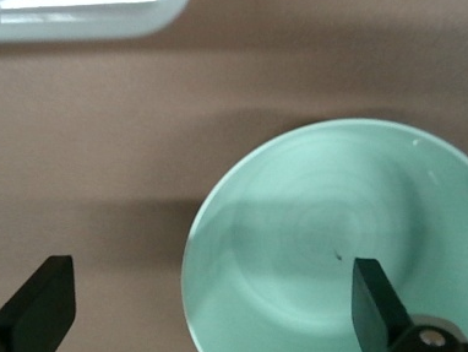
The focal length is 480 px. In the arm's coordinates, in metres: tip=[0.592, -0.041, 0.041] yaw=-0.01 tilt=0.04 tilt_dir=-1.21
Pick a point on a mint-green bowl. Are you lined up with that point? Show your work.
Mint-green bowl: at (332, 193)
Going straight down, the gripper lands at: (216, 248)
Error right in the picture: about 0.050 m
Error up in the picture: about 0.018 m
Picture right, in the arm's axes = (cos(yaw), sin(yaw)) = (cos(-0.01), sin(-0.01)) = (1.000, -0.010)
Picture up, in the arm's axes = (-sin(yaw), cos(yaw)) = (0.010, 1.000)
Move = error right * picture right + error up * picture up = 0.050 * (1.000, -0.010) + 0.018 * (0.010, 1.000) = (0.050, 0.017) m
New position = tip + move = (0.592, -0.041) + (0.050, 0.017) = (0.642, -0.024) m
Length of the move = sqrt(0.050^2 + 0.017^2) = 0.053 m
Lined up (within 0.02 m)? 0.053 >= 0.02, so no
